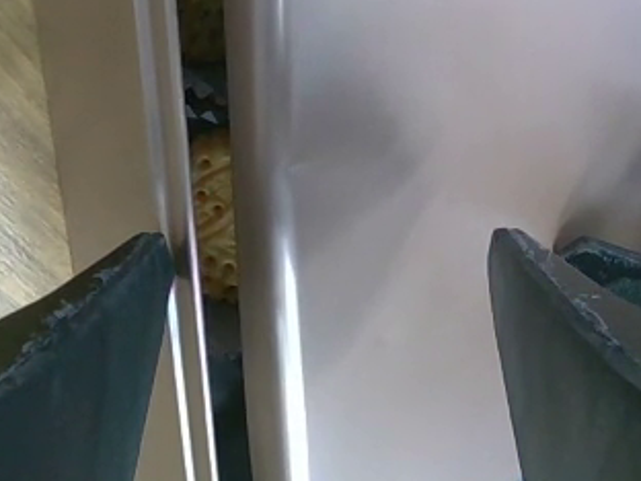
Operator: between the tin at pixel column 91, row 66 and the surface at column 459, row 465 which is further from camera
Use a full sentence.
Robot: Comparing the surface at column 459, row 465 and the tin at pixel column 91, row 66, the more distant object is the surface at column 459, row 465.
Operator: Where along the depth axis is the surface at column 327, row 161, counting from the camera? Use a full sentence.
Robot: The depth of the surface at column 327, row 161 is 14.6 cm.
Operator: Quick one: the brownish-pink lid at pixel column 494, row 25 nearer the lens than the surface at column 42, row 264? Yes or no?
Robot: Yes
Operator: what depth is the surface at column 109, row 424 at
Use a full sentence.
Robot: Looking through the camera, the surface at column 109, row 424 is about 11.9 cm away.
